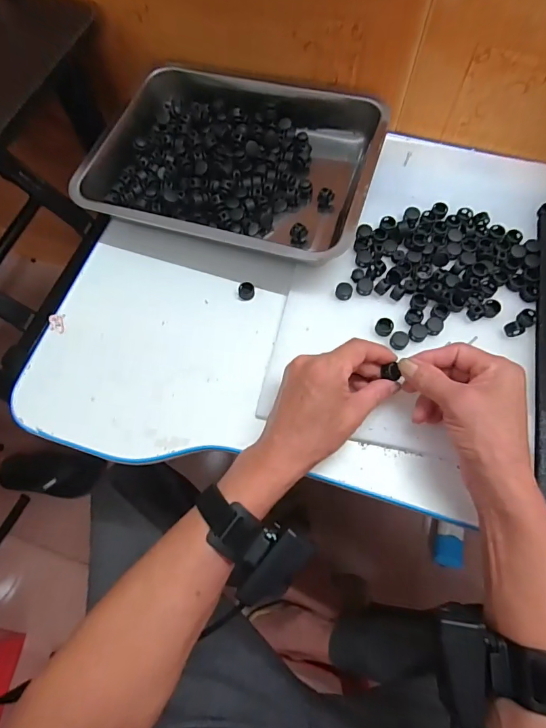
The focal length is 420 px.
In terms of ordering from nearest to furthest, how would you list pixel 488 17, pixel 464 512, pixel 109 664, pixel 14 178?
pixel 109 664 < pixel 464 512 < pixel 488 17 < pixel 14 178

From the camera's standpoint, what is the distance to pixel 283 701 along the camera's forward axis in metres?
0.45

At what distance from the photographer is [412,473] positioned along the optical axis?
38.5cm

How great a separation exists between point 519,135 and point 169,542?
1.881ft

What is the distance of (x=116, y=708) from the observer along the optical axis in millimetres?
274

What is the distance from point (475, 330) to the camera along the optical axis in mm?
424

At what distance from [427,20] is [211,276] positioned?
341 mm

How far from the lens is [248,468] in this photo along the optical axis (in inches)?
13.48

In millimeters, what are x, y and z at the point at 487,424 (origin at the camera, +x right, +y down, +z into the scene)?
(159, 45, 314)

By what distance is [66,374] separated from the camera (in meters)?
0.43

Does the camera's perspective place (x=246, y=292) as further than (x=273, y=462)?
Yes

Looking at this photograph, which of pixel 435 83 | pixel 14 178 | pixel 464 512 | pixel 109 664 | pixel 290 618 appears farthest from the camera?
pixel 290 618

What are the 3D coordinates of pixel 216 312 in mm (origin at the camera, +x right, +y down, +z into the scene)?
(-60, -55, 451)

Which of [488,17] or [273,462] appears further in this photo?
[488,17]

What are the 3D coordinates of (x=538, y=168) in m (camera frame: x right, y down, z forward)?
(0.324, -0.238, 0.515)

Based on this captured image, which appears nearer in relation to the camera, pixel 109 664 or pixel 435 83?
pixel 109 664

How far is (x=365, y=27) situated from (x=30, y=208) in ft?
1.55

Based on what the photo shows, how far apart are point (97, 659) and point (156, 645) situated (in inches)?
1.49

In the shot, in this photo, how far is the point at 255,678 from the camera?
45.9 cm

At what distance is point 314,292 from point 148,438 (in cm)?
22.3

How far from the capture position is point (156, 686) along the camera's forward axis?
0.961 feet

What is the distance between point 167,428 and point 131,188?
29.1cm

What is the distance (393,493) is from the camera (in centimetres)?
37.8
